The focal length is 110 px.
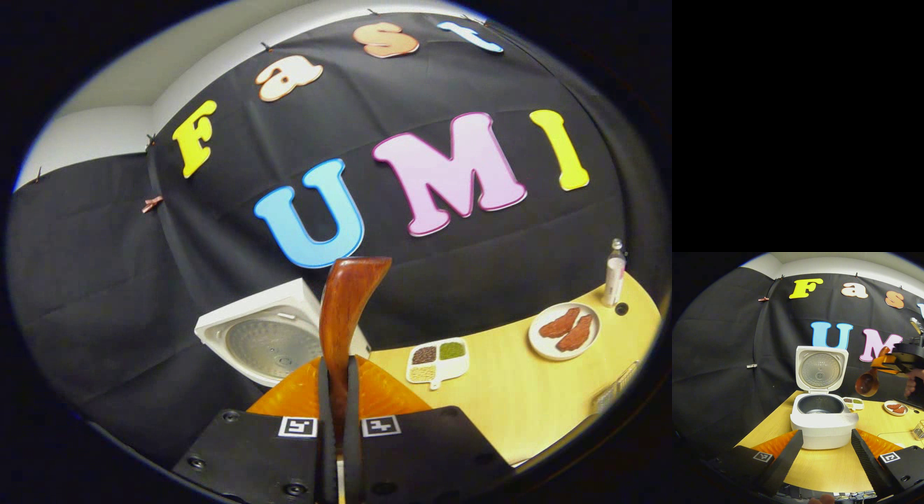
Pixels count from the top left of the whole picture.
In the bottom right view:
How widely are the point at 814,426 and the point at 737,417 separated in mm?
842

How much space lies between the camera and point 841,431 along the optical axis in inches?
11.51

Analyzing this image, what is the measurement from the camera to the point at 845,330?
748 mm

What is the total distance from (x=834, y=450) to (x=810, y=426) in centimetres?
19.8

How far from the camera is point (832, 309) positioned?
2.364 ft

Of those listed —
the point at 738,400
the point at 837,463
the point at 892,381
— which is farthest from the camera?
the point at 738,400

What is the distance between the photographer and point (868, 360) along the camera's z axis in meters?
0.744

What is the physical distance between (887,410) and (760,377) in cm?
108.2

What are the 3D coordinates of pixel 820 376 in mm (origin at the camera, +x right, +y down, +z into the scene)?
(112, -7, 549)

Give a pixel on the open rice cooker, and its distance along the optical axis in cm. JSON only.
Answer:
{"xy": [823, 416], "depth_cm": 33.2}

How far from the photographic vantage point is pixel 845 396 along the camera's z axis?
0.874 metres

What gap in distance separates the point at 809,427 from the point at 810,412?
28.6cm

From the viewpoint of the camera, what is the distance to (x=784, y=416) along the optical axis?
604 mm

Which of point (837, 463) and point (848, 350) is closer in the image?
point (837, 463)

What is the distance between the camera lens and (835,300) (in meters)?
0.685

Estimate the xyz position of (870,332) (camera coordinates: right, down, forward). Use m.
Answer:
(0.540, -0.425, 0.670)

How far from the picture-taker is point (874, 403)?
705 millimetres

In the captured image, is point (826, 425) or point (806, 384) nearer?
point (826, 425)
